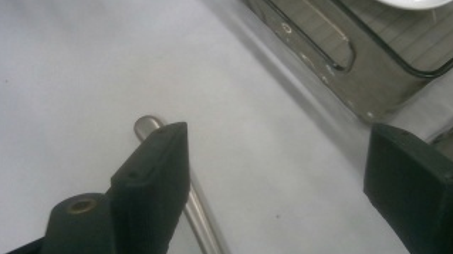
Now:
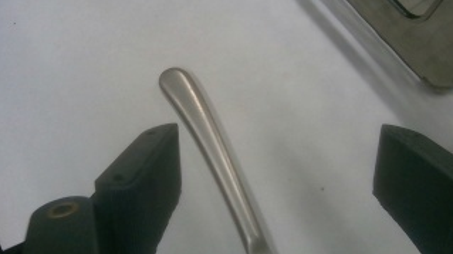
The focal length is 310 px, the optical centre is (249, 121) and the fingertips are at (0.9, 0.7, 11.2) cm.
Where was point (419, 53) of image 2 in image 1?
[353, 95]
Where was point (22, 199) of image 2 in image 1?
[10, 240]
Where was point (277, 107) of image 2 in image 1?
[237, 145]
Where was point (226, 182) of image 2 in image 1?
[193, 214]
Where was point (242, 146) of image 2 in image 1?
[207, 182]
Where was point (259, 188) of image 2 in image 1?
[222, 218]
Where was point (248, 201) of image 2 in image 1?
[213, 231]
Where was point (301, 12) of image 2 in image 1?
[256, 62]
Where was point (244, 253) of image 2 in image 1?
out of view
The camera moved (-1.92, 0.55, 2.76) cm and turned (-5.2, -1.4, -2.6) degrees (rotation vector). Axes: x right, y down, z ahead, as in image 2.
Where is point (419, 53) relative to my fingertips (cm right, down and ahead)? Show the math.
Match in image 1: (353, 95)
Lens distortion: small
Without the rotation = (353, 95) rotated by (5.2, 1.4, 2.6) degrees = (364, 71)
Disparity in x = 364 − 419 = -55 px
Pixels from centre = 364 − 249 = 115 px
Depth = (focal length × move right − pixels from centre × move ahead) / disparity = (310 × (-1.92) − 115 × 2.76) / (-55) = (-595.2 − 317.4) / (-55) = -912.6 / (-55) = 16.6 cm
Right of the camera = (x − centre x) × depth / focal length = (419 − 249) × 16.6 / 310 = 9.1 cm
Down from the camera = (y − centre y) × depth / focal length = (53 − 121) × 16.6 / 310 = -3.6 cm
Offset = (right, down, depth) − fingertips = (9.1, -3.6, 16.6) − (0.9, 0.7, 11.2) = (8.2, -4.3, 5.4) cm
Between the fingers? no
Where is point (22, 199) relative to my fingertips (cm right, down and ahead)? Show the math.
Match in image 1: (10, 240)
Lens distortion: small
Without the rotation = (10, 240) rotated by (5.2, 1.4, 2.6) degrees = (24, 197)
Disparity in x = 24 − 22 = 2 px, too small to triangulate
Depth by eye ≈ 17.9 cm
Right of the camera ≈ -13.3 cm
Down from the camera ≈ 4.5 cm
Offset = (right, down, depth) − fingertips = (-13.3, 4.5, 17.9) − (0.9, 0.7, 11.2) = (-14.2, 3.8, 6.7) cm
Between the fingers? no
